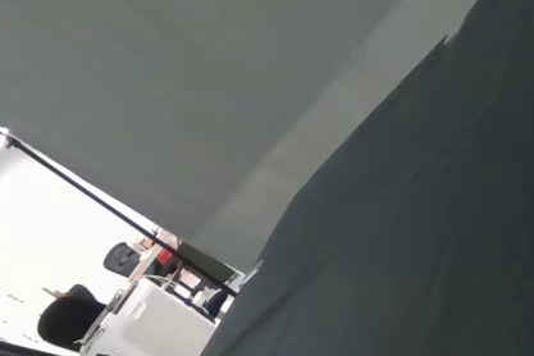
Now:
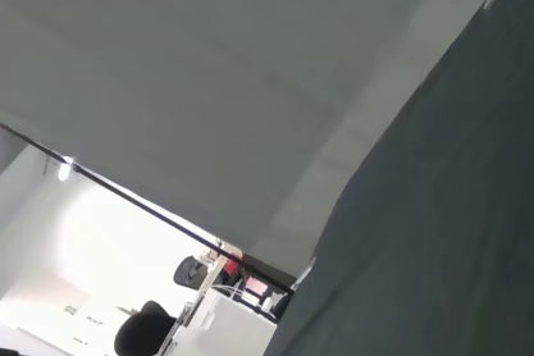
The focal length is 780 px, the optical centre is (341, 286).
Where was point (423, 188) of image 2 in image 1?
[377, 207]
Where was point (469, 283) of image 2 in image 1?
[418, 304]
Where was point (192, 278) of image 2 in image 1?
[123, 265]
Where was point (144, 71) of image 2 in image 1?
[97, 52]
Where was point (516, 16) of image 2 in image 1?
[476, 54]
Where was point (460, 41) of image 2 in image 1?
[420, 68]
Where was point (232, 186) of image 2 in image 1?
[177, 177]
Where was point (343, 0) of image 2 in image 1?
[306, 7]
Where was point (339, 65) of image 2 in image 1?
[296, 70]
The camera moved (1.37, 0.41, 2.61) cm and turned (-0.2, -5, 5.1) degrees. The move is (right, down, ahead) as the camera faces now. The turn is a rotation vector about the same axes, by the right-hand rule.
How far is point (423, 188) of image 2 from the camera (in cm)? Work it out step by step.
Same point in image 1: (377, 207)
Lens distortion: small
Corrected for the turn = (377, 207) rotated by (0.2, 5, -5.1) degrees = (438, 198)
Parallax in x = 438 − 423 = 15 px
Pixels from centre = 438 − 341 = 97 px
Depth = (focal length × move right − pixels from centre × move ahead) / parallax = (780 × 1.37 − 97 × 2.61) / 15 = (1068.6 − 253.17) / 15 = 815.43 / 15 = 54.4 cm
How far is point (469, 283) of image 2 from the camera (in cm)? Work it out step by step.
Same point in image 1: (418, 304)
Lens distortion: small
Corrected for the turn = (418, 304) rotated by (0.2, 5, -5.1) degrees = (489, 291)
Parallax in x = 489 − 469 = 20 px
Pixels from centre = 489 − 341 = 148 px
Depth = (focal length × move right − pixels from centre × move ahead) / parallax = (780 × 1.37 − 148 × 2.61) / 20 = (1068.6 − 386.28) / 20 = 682.32 / 20 = 34.1 cm
